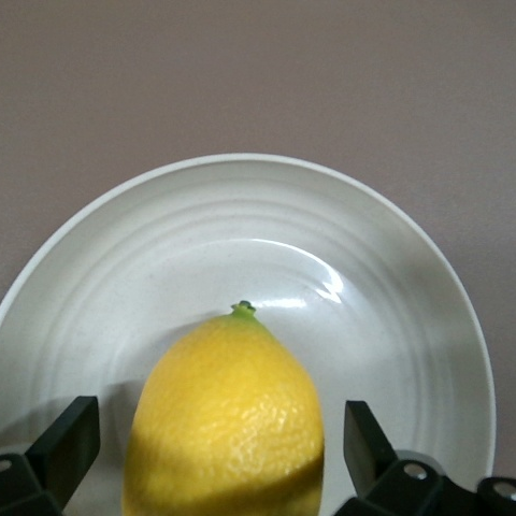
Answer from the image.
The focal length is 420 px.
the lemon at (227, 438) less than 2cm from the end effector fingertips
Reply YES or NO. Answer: NO.
